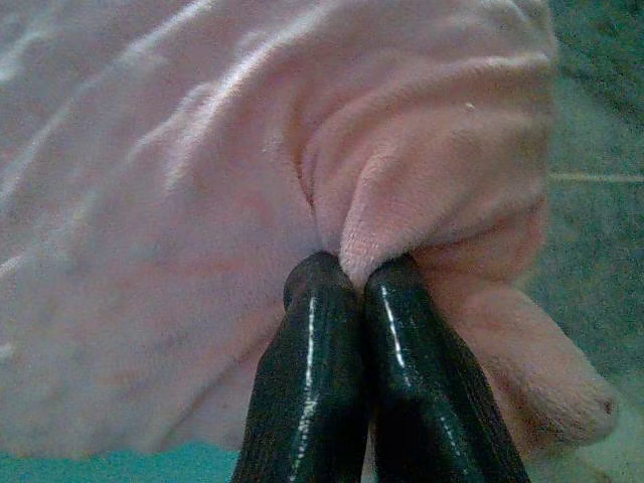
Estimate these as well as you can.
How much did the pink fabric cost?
I can't tell the price of the pink fabric from this photo.
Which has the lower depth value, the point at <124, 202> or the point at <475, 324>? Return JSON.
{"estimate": "point at <475, 324>"}
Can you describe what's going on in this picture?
Two shiny black gripper fingers are pinching a soft, fuzzy pink cloth, bunching it into folds. The cloth fills most of the view, with a dark greyish surface marked by a pale line on the right and a strip of teal at the bottom left.
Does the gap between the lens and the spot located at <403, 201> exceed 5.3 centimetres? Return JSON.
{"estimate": true}
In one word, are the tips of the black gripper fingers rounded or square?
Rounded
